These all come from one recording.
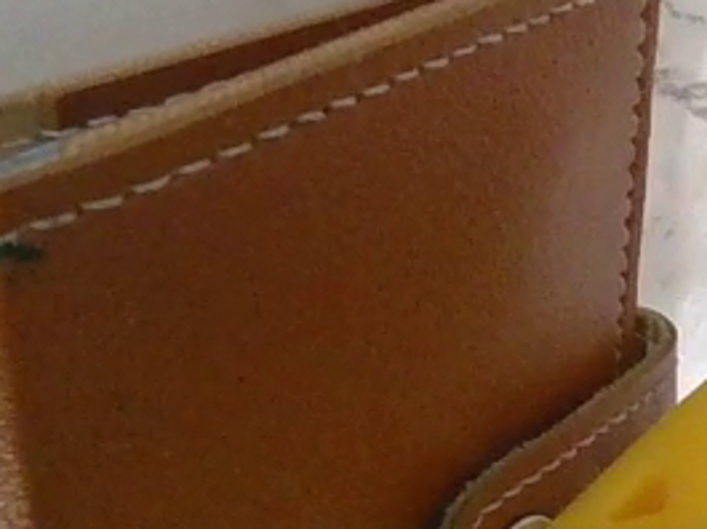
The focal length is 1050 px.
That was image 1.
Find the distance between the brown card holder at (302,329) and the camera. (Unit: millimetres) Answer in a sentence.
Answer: It's about 73 mm away.
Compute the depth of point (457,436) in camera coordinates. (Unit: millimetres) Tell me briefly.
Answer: 89 mm or so.
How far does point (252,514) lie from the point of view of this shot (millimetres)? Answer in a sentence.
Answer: The camera is 75 mm from point (252,514).
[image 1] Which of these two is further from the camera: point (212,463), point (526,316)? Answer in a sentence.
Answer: I'd go with point (526,316).
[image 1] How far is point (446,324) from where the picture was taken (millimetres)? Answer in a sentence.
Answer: It's 84 mm away.
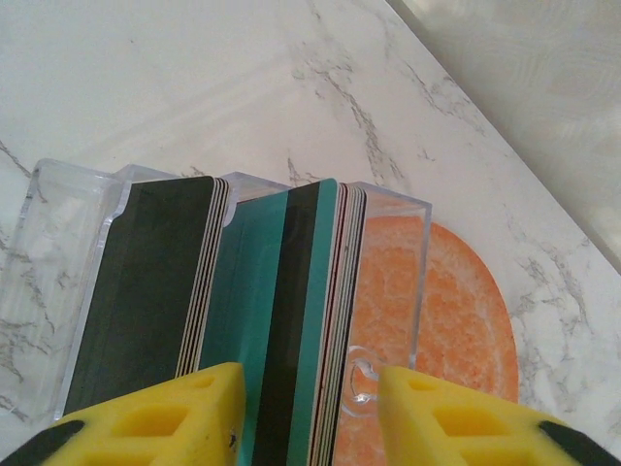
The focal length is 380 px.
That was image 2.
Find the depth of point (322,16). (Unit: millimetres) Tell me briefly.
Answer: Roughly 211 mm from the viewpoint.
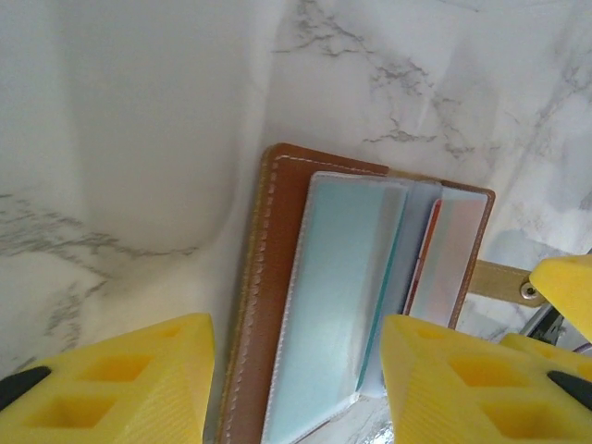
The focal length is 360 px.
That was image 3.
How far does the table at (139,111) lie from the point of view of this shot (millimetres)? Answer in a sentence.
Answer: It's roughly 75 mm from the lens.
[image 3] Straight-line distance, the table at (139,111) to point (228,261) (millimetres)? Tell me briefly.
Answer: Best guess: 45 mm.
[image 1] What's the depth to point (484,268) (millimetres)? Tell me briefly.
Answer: Estimated at 85 mm.
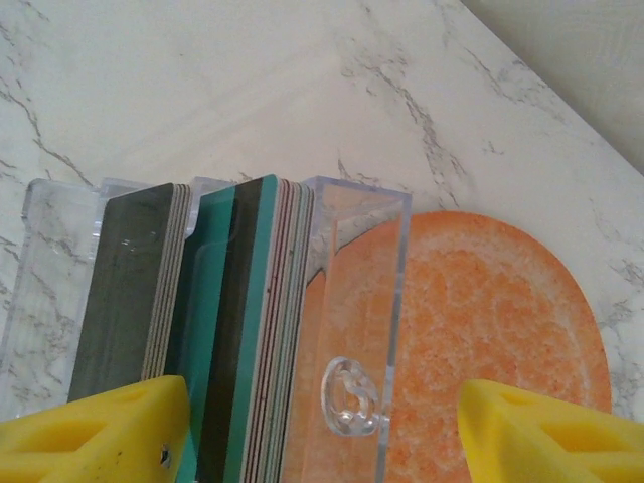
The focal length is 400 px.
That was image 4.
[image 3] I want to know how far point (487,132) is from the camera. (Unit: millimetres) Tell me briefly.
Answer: Close to 185 mm.
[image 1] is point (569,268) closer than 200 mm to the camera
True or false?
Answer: True
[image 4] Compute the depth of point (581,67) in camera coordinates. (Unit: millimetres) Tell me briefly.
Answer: Maybe 238 mm.
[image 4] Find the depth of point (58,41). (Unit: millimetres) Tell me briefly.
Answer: Approximately 158 mm.
